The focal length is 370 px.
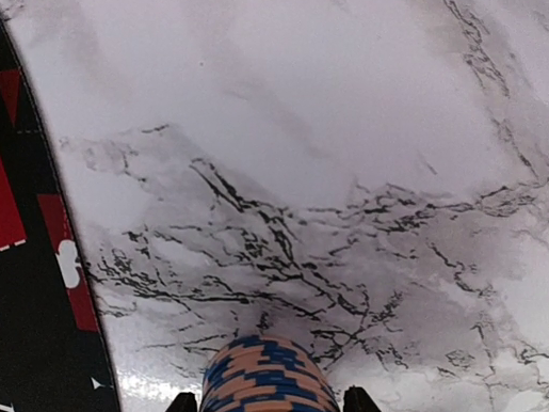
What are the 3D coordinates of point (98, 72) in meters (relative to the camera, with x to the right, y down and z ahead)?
(-0.055, -0.043, 0.102)

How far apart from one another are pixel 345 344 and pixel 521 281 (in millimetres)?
74

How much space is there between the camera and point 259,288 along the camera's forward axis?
110mm

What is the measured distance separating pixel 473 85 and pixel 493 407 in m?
0.129

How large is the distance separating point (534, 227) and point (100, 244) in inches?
6.06

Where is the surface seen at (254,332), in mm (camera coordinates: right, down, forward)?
(-6, 40, 111)

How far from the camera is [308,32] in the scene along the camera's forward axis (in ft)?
0.347

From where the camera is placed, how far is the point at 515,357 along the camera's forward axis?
120mm

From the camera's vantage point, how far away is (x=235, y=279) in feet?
0.360

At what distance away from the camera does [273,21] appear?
0.344ft

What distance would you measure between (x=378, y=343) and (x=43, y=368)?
119 mm

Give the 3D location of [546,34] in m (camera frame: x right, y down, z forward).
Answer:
(0.111, -0.071, 0.112)

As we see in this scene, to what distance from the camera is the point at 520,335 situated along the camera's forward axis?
11.9 centimetres

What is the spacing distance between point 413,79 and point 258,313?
3.52 inches

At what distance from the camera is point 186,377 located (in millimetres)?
111

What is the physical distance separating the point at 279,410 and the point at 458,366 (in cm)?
8.6

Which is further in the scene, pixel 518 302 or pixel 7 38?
pixel 518 302

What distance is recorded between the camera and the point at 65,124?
0.102 m

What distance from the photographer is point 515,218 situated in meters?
0.115
